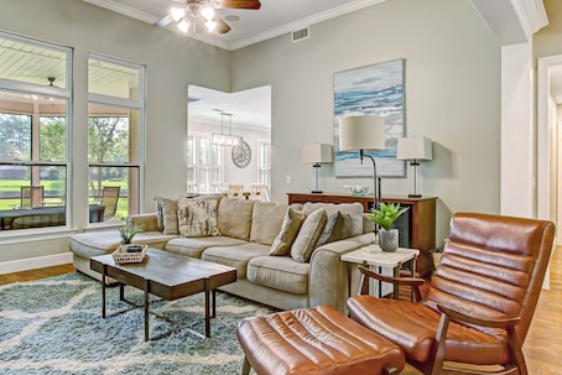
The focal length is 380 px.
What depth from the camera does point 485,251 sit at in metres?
2.27

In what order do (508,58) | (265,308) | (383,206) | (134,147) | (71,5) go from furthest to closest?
(134,147), (71,5), (508,58), (265,308), (383,206)

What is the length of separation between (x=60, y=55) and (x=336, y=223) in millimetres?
4180

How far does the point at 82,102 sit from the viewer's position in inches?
190

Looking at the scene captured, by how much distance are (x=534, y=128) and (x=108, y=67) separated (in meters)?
5.31

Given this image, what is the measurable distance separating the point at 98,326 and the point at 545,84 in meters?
4.71

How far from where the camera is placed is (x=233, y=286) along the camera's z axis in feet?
11.3

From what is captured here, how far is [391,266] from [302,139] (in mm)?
3583

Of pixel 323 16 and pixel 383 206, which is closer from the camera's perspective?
pixel 383 206

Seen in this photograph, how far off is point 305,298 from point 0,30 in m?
4.46

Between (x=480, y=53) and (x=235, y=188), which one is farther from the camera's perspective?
(x=235, y=188)

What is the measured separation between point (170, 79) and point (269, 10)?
1.86 m

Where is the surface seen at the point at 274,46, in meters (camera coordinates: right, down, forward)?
(-0.12, -2.33, 6.13)

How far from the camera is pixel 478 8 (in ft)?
9.97

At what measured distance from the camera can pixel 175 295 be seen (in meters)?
2.44

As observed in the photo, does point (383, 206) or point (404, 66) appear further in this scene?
point (404, 66)

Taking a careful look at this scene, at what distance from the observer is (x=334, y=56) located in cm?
541

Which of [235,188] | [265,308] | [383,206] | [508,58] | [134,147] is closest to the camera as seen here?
[383,206]

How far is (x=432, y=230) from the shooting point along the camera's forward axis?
4541mm

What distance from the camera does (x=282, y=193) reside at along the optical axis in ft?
19.6

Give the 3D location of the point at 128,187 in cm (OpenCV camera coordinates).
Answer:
(-228, 0, 547)

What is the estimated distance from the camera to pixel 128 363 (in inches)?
89.5

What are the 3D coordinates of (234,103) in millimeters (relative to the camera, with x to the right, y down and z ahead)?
(-1066, -1915, 8445)
